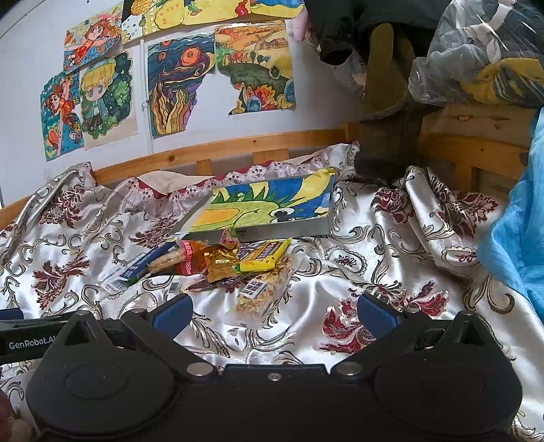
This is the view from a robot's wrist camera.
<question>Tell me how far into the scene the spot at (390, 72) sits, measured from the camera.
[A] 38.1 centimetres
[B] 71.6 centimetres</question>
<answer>[A] 38.1 centimetres</answer>
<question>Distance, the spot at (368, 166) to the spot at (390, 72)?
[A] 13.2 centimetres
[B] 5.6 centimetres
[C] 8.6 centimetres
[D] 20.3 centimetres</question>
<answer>[D] 20.3 centimetres</answer>
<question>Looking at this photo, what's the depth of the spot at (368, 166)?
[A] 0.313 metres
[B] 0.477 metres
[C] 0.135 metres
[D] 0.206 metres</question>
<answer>[B] 0.477 metres</answer>
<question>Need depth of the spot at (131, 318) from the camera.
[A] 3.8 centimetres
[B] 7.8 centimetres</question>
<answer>[B] 7.8 centimetres</answer>
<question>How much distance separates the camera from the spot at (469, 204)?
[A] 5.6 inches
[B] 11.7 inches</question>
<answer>[B] 11.7 inches</answer>
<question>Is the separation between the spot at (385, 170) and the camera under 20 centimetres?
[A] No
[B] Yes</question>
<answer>[A] No</answer>
